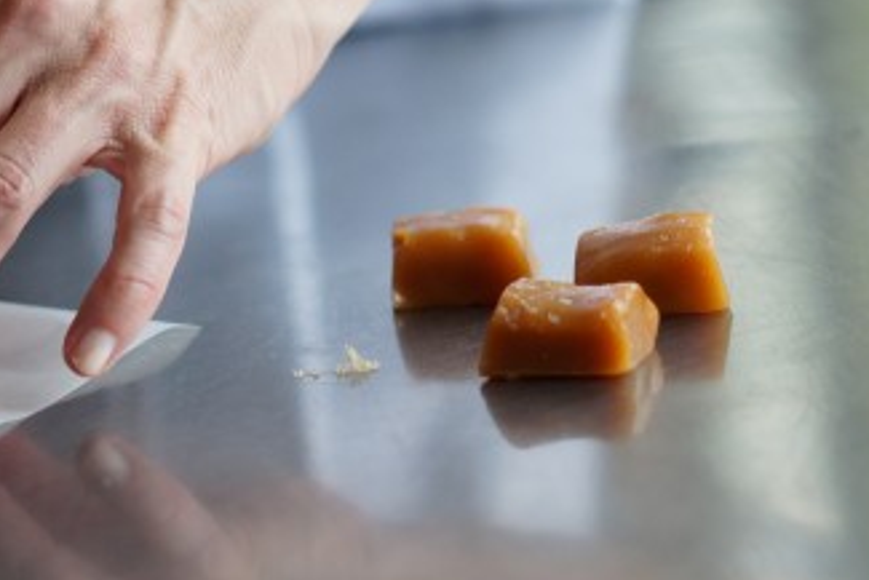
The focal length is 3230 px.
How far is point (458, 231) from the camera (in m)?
0.581
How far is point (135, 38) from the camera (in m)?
0.603
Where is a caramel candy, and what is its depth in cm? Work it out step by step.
Location: (568, 330)
Edge pixels: (485, 338), (659, 322)
Span in the image = sqrt((659 - 485)^2 + (338 - 322)^2) = 175 px
True span ≈ 2.9 cm
Depth = focal length * true span / span in the image = 3230 * 2.9 / 175 = 53.5 cm
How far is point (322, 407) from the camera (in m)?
0.543
